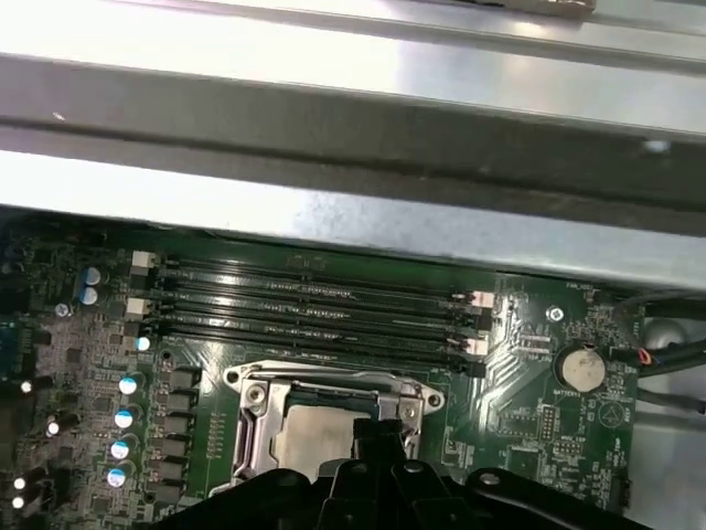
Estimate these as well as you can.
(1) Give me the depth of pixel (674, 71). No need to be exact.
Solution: 9 inches.
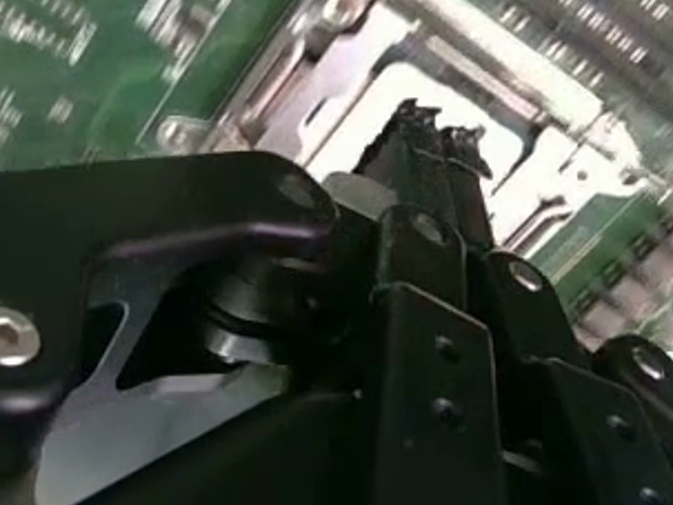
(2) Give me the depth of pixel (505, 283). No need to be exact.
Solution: 5 inches.
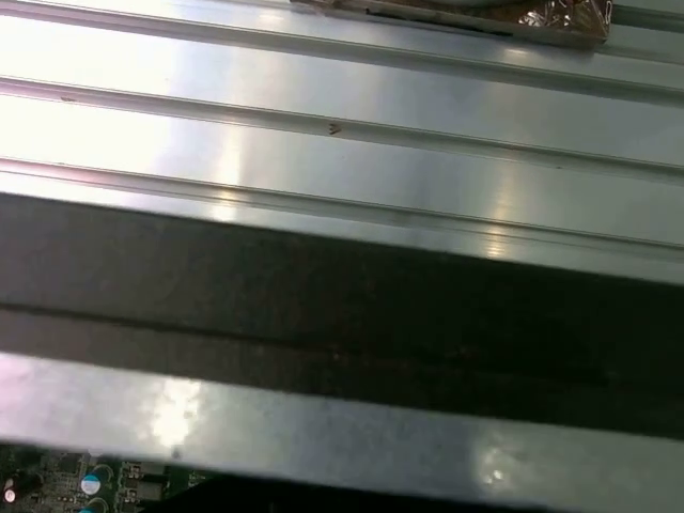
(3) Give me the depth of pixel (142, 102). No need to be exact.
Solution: 8 inches.
